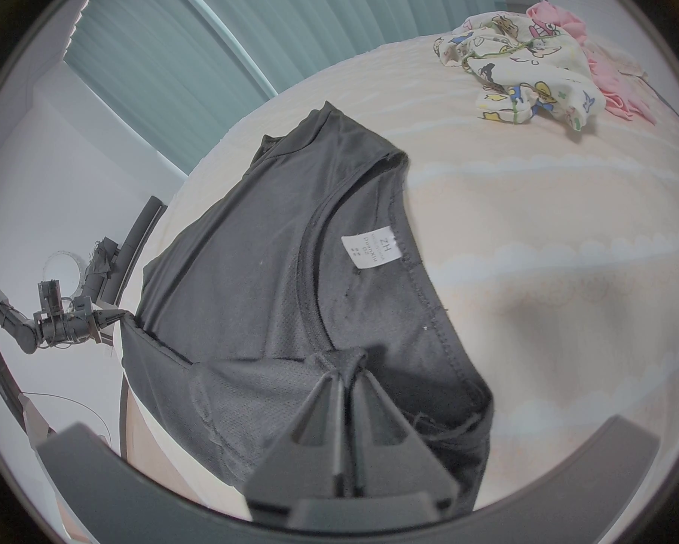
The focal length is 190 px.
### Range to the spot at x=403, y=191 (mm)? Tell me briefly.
It's about 128 mm away.

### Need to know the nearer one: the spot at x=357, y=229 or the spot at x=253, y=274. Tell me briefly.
The nearer one is the spot at x=357, y=229.

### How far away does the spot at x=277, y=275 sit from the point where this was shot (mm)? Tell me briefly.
Looks like 140 mm.

